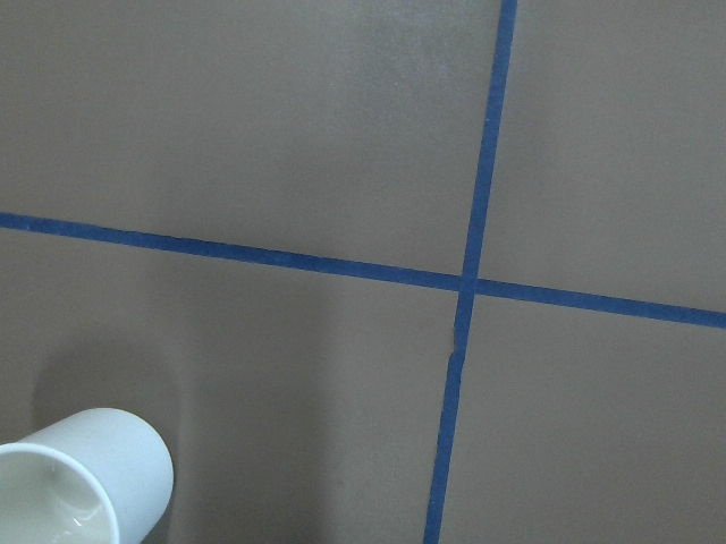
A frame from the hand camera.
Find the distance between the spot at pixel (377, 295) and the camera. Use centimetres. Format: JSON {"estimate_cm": 33.5}
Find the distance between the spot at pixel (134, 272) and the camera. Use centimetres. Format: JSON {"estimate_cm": 33.9}
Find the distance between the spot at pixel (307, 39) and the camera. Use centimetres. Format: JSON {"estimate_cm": 33.4}
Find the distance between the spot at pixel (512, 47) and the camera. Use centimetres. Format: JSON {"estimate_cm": 33.0}
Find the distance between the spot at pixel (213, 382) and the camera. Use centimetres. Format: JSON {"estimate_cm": 33.9}
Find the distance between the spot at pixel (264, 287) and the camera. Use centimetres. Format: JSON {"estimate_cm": 33.7}
